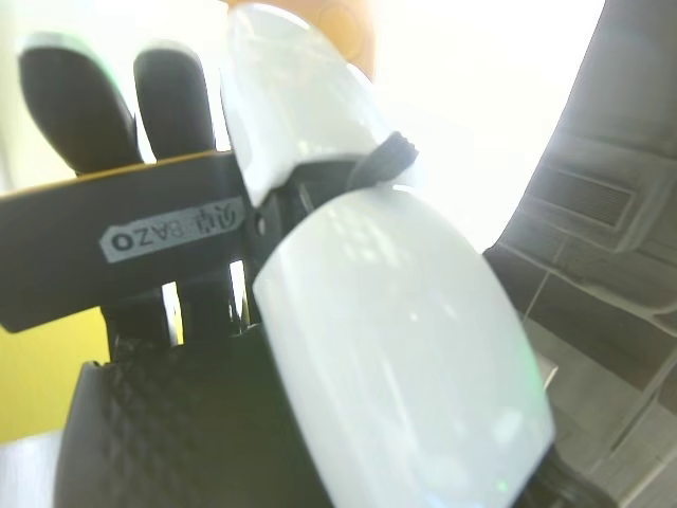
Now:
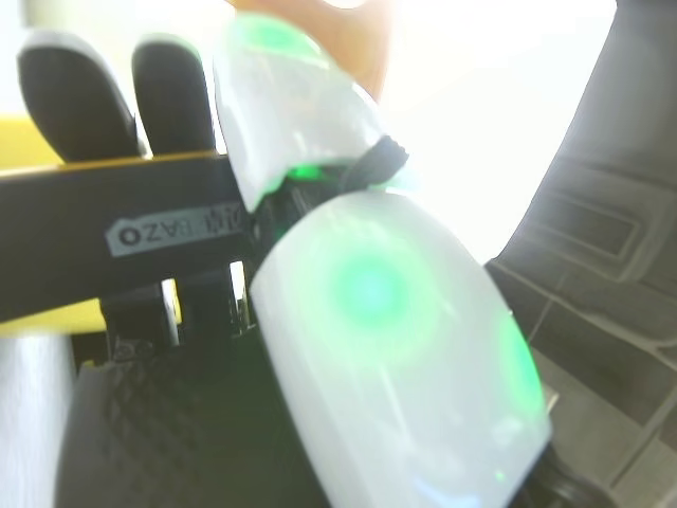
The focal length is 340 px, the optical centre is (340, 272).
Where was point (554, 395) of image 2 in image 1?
[553, 368]
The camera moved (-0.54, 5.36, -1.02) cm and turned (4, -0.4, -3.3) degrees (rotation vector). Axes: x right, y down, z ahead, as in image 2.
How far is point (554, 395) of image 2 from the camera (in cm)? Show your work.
Match in image 1: (553, 368)
Lens distortion: too large to triangulate
Depth by eye ≈ 254.2 cm
